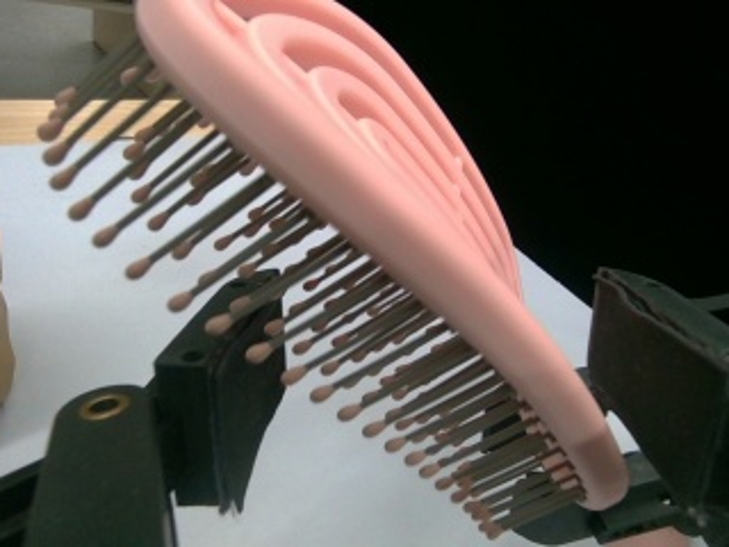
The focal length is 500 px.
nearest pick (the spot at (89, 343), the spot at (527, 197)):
spot at (89, 343)
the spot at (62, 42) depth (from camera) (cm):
176.0
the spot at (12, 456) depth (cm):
19.6
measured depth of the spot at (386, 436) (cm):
26.0
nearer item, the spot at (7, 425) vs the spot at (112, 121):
spot at (7, 425)
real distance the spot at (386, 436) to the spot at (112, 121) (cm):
34.6
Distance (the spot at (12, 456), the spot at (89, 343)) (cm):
6.1
